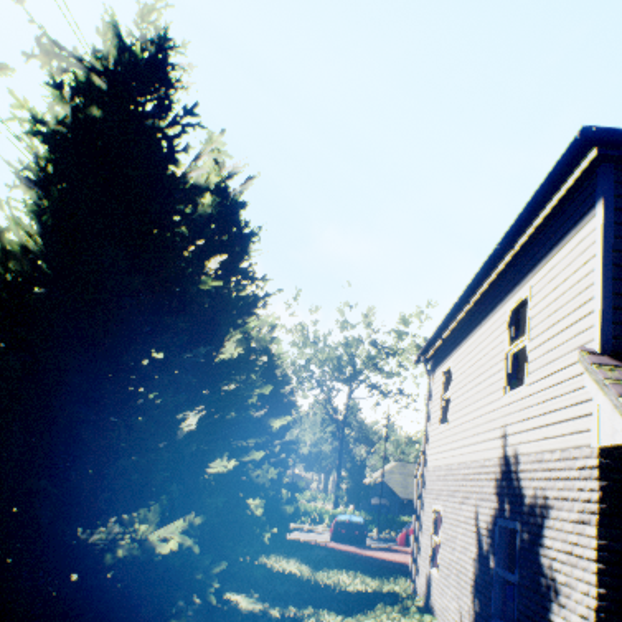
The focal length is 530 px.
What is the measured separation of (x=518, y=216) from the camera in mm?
7763

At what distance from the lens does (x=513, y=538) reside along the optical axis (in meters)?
8.19

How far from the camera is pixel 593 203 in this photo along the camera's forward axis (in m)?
6.41

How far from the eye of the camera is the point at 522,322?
11621 millimetres

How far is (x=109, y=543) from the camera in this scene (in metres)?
7.54

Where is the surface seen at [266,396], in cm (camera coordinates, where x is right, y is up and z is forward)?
(-200, -400, 2355)

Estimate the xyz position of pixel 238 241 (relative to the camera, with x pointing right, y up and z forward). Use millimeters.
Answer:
(-1882, 1689, 14185)

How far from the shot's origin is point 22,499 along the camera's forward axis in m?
6.29

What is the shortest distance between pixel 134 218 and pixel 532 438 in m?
6.47

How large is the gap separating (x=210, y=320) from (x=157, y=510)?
207 inches

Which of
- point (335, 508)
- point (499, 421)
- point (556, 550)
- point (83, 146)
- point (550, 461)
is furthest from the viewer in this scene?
point (335, 508)

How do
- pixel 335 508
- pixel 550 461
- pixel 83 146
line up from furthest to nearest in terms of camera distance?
pixel 335 508
pixel 83 146
pixel 550 461

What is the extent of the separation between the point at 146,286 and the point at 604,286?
637 centimetres

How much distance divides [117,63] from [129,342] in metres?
4.20

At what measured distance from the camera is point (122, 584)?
606 centimetres

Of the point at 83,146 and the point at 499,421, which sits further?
the point at 499,421

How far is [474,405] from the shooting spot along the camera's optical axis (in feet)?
33.7

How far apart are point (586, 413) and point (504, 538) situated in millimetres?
3241

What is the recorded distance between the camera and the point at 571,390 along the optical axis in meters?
6.12

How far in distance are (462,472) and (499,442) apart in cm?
226

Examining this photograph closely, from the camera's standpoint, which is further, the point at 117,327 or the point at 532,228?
the point at 532,228

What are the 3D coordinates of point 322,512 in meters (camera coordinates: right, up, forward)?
(1.13, -19.55, 48.54)

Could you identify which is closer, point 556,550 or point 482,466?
point 556,550
